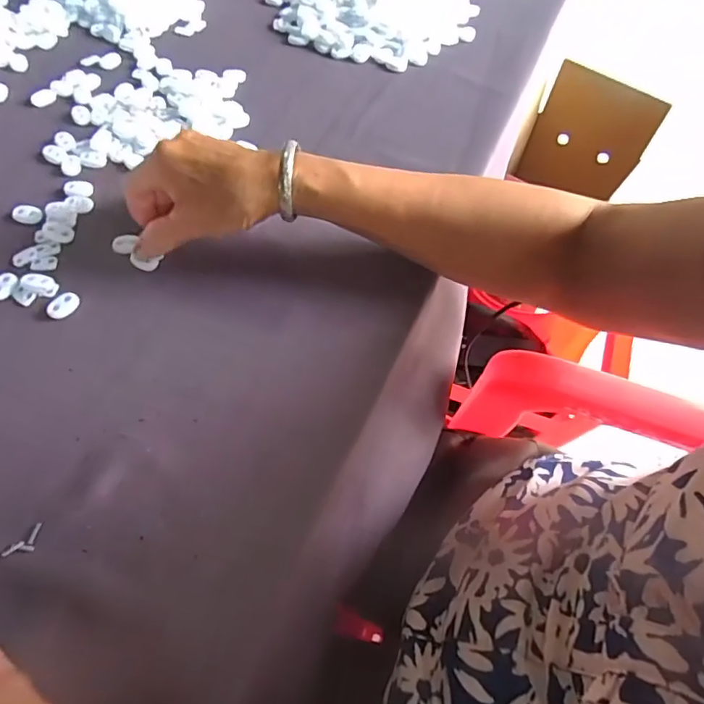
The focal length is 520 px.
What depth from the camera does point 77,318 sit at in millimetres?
373

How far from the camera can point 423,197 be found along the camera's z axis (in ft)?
1.14

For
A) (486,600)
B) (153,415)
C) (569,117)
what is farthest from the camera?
(569,117)

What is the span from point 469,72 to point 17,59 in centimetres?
46.8

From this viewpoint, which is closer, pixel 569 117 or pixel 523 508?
pixel 523 508

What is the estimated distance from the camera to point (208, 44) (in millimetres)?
559

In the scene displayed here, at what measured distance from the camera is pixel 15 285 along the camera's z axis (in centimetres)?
38.4

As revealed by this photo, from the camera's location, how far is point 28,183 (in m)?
0.45

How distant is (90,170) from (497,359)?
38.3cm

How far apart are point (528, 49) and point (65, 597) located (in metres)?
0.69

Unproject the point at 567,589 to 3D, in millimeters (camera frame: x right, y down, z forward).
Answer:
(114, 126, 276)

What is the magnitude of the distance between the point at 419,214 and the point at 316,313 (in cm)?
10.4

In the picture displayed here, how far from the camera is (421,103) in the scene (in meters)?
0.53

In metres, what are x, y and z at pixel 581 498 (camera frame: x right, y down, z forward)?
(0.143, 0.091, 0.324)

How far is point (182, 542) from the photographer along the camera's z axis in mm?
296

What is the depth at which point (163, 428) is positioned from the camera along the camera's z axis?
0.34m

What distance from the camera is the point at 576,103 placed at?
102.5 centimetres

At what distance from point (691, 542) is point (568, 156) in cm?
107.0

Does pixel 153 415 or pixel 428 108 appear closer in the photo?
pixel 153 415

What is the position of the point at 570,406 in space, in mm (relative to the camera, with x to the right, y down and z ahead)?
(172, 43, 411)

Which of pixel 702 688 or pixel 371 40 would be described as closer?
pixel 702 688

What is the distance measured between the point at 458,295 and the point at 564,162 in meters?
0.86

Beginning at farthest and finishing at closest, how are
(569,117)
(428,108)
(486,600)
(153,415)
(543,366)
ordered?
1. (569,117)
2. (428,108)
3. (543,366)
4. (153,415)
5. (486,600)
